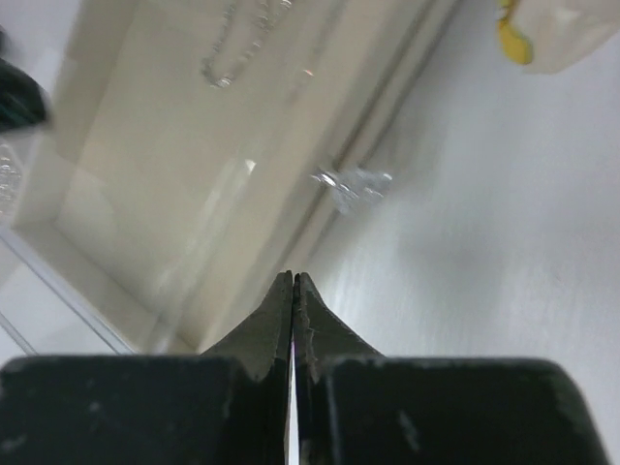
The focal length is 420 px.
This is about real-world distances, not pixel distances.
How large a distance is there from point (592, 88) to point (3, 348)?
0.426 metres

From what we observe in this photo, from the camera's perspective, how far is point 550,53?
0.174 m

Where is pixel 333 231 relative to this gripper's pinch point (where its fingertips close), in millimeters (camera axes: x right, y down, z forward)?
(18, -18, 67)

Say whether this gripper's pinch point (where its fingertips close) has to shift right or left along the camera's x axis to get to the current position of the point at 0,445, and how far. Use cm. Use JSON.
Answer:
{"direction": "left", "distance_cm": 1.6}

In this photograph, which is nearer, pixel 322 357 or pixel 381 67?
pixel 322 357

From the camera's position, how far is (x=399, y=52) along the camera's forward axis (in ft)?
0.582

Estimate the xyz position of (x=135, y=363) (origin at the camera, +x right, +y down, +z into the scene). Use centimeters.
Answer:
(-1.5, 1.1, 3.4)

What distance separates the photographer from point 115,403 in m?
0.032

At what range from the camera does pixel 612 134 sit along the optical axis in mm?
170

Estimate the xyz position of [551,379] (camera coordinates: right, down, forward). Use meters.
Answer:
(0.019, 0.012, 0.034)

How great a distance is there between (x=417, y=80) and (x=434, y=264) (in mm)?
86

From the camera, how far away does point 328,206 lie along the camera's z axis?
0.652 ft

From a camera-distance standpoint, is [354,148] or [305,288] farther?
[354,148]

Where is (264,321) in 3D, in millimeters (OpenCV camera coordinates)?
(-11, 21, 97)

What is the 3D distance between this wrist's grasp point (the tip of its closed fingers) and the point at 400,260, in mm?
75

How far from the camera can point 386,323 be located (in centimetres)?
21.1

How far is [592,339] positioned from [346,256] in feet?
0.367

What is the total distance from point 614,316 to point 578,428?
0.586 ft

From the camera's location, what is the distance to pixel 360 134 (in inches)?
7.38

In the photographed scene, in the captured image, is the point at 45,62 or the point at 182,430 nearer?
the point at 182,430

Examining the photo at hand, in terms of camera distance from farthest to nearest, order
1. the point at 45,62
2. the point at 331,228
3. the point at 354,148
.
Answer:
1. the point at 45,62
2. the point at 331,228
3. the point at 354,148

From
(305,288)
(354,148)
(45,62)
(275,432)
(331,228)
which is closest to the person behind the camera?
(275,432)

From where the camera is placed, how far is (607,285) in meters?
0.175

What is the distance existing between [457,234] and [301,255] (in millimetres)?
74

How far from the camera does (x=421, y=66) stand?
19.4cm

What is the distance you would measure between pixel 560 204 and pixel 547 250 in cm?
2.0

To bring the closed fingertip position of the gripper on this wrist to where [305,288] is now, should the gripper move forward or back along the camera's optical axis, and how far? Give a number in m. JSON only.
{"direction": "back", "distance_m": 0.026}
